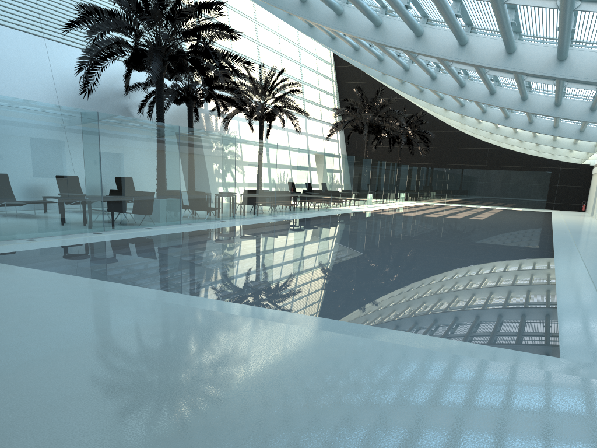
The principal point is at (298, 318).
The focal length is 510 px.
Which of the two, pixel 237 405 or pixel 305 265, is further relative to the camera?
pixel 305 265

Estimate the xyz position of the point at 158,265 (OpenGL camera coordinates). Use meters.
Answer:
(-2.28, 0.86, -8.30)

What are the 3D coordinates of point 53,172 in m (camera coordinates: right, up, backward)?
(-5.09, 3.03, -10.55)

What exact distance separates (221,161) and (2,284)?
10585 mm

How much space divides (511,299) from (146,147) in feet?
32.1

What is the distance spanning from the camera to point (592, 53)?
9515mm

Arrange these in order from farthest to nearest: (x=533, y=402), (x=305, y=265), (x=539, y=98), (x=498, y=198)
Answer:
(x=498, y=198) → (x=539, y=98) → (x=305, y=265) → (x=533, y=402)

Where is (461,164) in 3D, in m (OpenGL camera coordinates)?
(12.68, 12.01, -39.56)

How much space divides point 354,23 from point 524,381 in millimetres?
10120

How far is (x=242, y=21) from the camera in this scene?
29.4 m

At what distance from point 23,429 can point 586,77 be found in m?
11.0

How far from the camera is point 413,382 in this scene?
3.82 meters

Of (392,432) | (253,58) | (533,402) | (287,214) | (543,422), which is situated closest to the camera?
(392,432)

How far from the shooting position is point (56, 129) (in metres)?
10.5

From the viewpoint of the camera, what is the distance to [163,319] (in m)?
5.15

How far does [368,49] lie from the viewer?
15570mm

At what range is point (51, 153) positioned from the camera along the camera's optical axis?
10.4 metres

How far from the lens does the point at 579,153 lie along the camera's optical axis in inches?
1201

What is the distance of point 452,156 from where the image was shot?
39743 millimetres

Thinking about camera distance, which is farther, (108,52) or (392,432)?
(108,52)

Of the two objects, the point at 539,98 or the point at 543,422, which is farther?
the point at 539,98

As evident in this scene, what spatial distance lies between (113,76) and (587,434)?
72.4 ft

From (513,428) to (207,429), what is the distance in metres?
1.88
